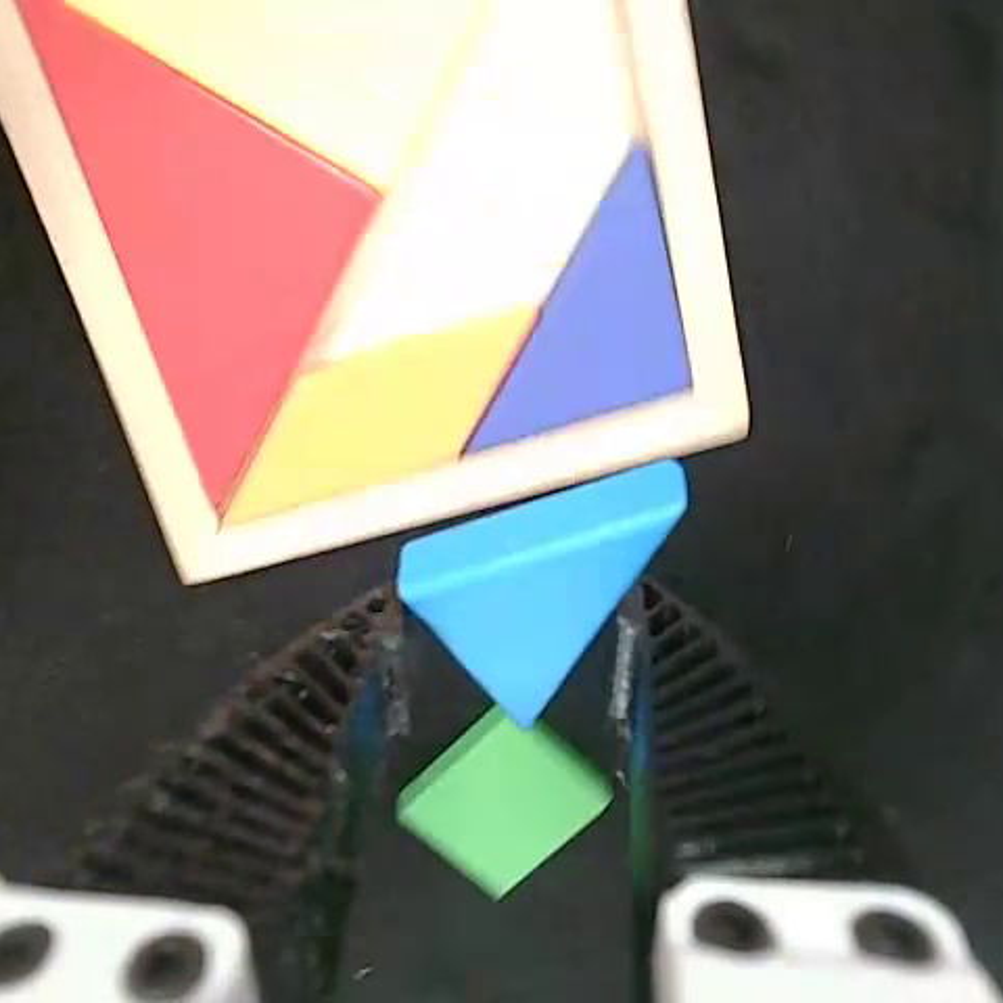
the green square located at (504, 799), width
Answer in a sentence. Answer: The real-world width of the green square located at (504, 799) is close to 1.6 inches.
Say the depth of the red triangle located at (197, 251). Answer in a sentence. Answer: The estimated depth of the red triangle located at (197, 251) from the camera is 6.9 inches.
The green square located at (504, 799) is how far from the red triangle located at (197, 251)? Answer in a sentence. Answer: The red triangle located at (197, 251) and the green square located at (504, 799) are 5.4 inches apart.
